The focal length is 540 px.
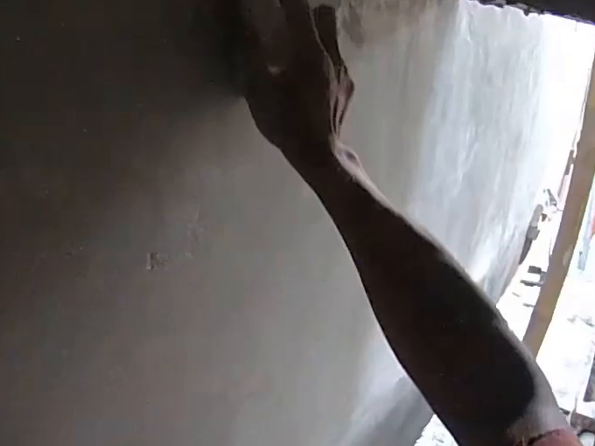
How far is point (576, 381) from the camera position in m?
1.46

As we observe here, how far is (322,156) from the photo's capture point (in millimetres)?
450

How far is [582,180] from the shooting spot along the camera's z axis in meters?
1.20

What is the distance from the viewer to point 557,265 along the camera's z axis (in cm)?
125.5

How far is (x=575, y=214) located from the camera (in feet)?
4.08
